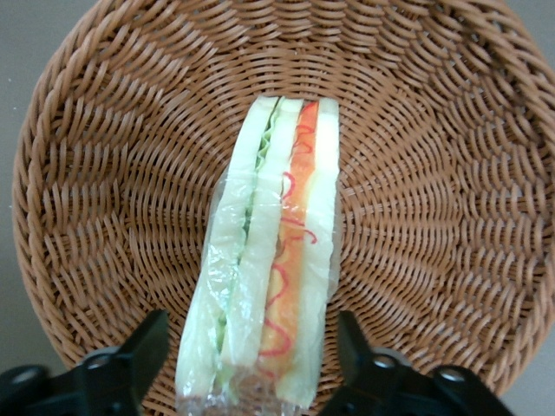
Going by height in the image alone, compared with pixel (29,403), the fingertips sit higher.
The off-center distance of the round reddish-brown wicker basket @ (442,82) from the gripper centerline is 10.8 cm to the right.
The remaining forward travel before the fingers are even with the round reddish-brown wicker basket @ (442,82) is 5.3 cm.
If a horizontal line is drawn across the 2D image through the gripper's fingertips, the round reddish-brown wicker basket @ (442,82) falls above it.
